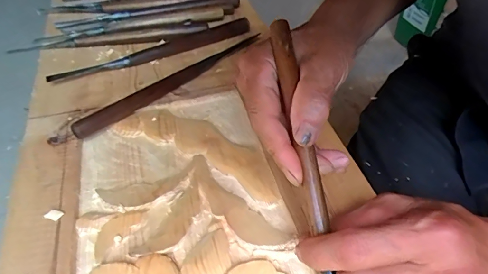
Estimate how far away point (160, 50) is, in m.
0.456
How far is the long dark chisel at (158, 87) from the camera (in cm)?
42.4
